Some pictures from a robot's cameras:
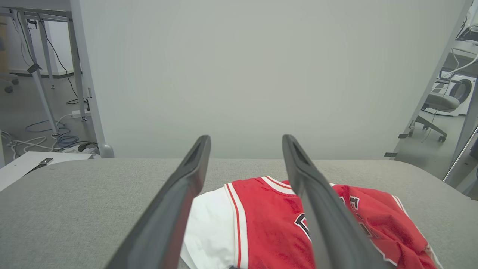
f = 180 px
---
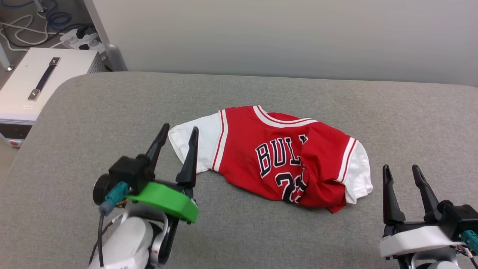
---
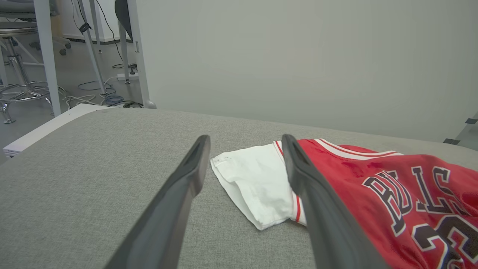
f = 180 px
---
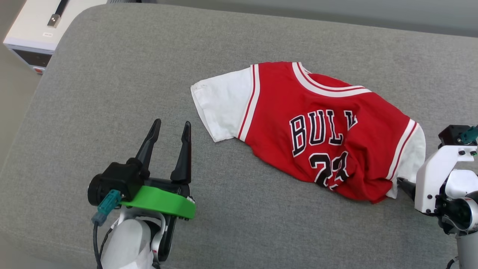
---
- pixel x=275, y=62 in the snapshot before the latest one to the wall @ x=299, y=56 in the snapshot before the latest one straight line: 7.5 cm
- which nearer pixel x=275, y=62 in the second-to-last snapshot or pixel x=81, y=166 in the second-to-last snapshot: Pixel x=81, y=166 in the second-to-last snapshot
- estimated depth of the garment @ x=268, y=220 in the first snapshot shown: 27.0 cm
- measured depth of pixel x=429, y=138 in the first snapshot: 208.9 cm
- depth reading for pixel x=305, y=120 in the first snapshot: 68.7 cm
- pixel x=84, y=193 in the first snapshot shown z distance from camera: 31.7 cm
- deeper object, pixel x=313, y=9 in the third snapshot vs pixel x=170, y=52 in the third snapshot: Pixel x=170, y=52 in the third snapshot
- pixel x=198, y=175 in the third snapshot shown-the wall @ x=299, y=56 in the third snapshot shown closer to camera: Pixel x=198, y=175 in the third snapshot shown
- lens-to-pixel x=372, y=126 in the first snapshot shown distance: 72.1 cm
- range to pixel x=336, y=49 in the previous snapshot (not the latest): 54.1 cm
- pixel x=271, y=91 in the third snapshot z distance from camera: 63.2 cm
